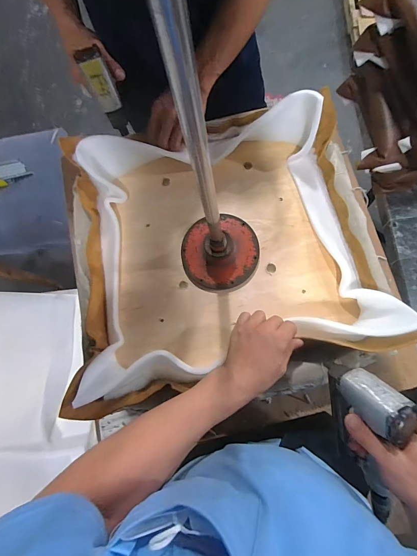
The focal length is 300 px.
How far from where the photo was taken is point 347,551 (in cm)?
22.2

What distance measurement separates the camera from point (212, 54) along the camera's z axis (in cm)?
50.9

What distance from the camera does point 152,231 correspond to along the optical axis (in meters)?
0.608

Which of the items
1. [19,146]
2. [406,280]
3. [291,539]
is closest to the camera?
[291,539]

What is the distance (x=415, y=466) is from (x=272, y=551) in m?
0.227

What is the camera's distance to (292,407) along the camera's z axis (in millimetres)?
538

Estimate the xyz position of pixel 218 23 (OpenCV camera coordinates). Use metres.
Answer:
(0.018, -0.409, 0.484)

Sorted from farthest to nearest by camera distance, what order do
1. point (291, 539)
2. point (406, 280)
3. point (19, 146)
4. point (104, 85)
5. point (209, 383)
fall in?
point (19, 146) → point (406, 280) → point (104, 85) → point (209, 383) → point (291, 539)

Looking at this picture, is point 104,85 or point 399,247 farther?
point 399,247

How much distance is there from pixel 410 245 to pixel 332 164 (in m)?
0.507

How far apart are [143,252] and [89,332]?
0.177 metres

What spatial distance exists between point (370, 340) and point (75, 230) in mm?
576

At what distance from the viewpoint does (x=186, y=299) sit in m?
0.562

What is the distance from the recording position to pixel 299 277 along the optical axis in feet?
1.795

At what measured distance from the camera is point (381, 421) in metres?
0.322

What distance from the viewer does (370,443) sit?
34.3 centimetres

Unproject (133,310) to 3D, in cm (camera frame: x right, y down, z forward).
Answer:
(-13.6, 6.1, 56.4)

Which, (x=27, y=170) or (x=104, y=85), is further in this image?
(x=27, y=170)

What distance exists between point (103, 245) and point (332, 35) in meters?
2.508

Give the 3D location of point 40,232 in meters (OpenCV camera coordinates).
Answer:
(-0.635, -0.171, 1.198)

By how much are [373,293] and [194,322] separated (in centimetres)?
32.1

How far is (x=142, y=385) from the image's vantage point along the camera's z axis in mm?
491

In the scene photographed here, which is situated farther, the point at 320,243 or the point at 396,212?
the point at 396,212
